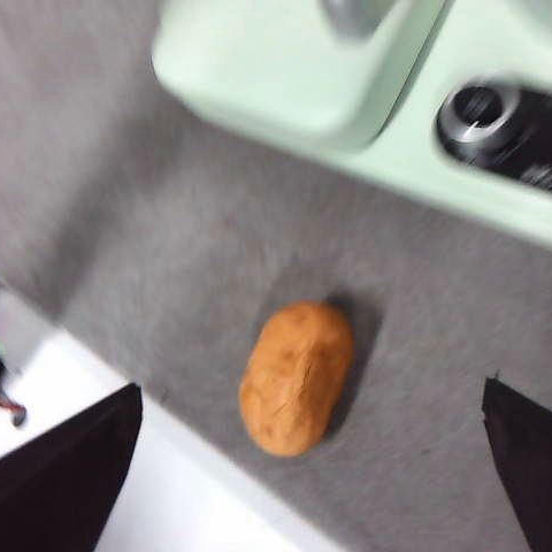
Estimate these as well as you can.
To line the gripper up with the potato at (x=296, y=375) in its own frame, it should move 0.009 m left and 0.084 m down.
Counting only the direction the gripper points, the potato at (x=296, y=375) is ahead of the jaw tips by 0.143 m.
